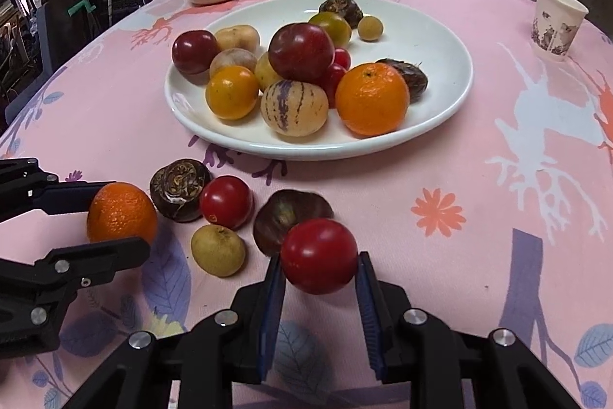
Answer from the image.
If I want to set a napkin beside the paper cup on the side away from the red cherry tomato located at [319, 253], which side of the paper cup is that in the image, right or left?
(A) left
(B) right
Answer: (B) right
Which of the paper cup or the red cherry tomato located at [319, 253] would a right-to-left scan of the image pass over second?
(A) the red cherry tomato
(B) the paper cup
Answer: (A) the red cherry tomato
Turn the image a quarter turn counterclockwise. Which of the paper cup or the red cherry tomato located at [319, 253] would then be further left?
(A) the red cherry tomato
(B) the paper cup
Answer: (B) the paper cup
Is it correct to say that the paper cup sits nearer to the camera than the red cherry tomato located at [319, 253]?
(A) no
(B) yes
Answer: (A) no
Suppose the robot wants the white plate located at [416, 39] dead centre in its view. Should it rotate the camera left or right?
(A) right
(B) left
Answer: (A) right
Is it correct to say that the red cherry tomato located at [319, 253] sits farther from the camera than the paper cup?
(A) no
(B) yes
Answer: (A) no
